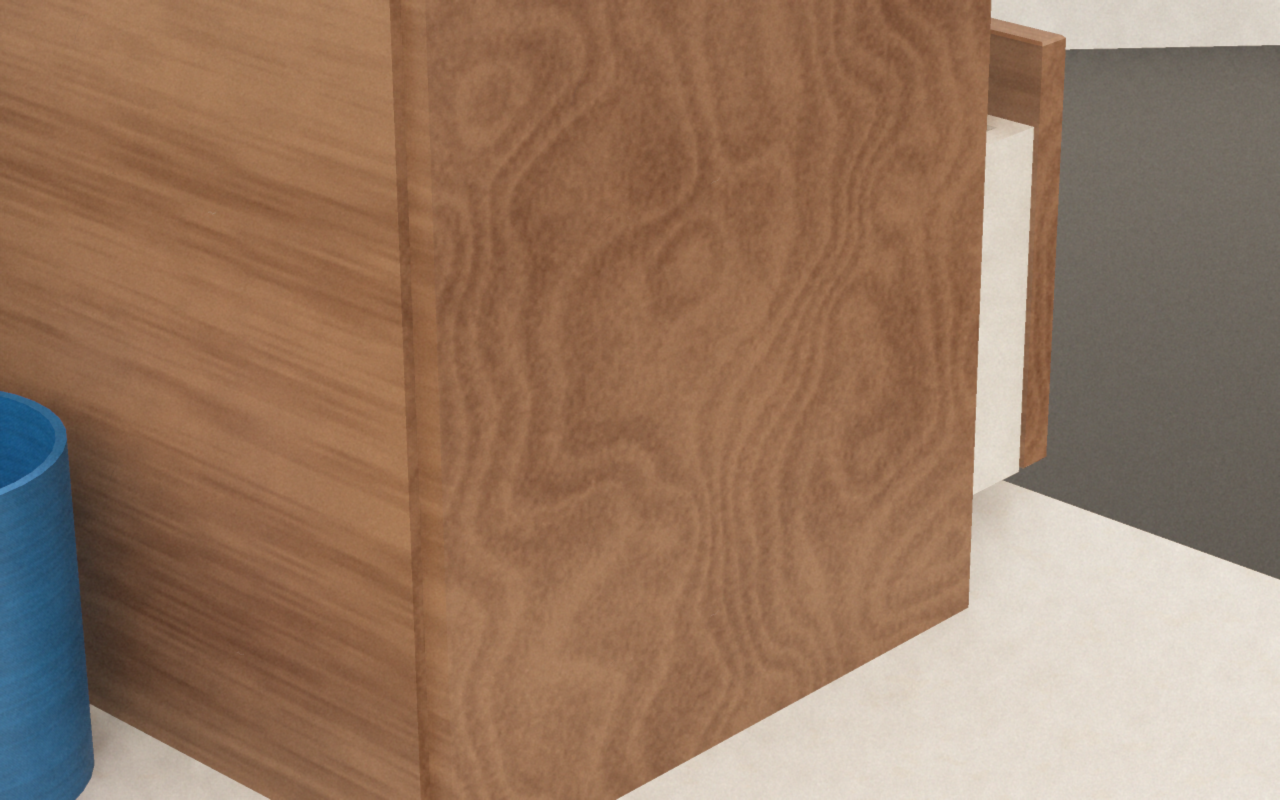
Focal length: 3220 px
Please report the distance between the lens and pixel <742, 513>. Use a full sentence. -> The picture puts pixel <742, 513> at a depth of 0.895 meters.
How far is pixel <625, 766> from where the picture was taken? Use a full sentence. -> The z-distance from the camera to pixel <625, 766> is 0.887 meters.
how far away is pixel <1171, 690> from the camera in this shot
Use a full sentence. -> From the lens, pixel <1171, 690> is about 0.943 meters away.
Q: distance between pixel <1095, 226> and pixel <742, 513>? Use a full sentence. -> The distance from pixel <1095, 226> to pixel <742, 513> is 2.991 meters.
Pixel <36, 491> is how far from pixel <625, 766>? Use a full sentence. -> The segment joining pixel <625, 766> and pixel <36, 491> has a length of 0.177 meters.
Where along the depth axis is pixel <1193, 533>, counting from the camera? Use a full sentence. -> In camera coordinates, pixel <1193, 533> has a depth of 3.066 meters.
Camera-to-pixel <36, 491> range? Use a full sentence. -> The distance from the camera to pixel <36, 491> is 0.847 meters.
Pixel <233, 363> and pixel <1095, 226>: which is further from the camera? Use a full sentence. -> Between pixel <233, 363> and pixel <1095, 226>, the greater distance from the camera belongs to pixel <1095, 226>.
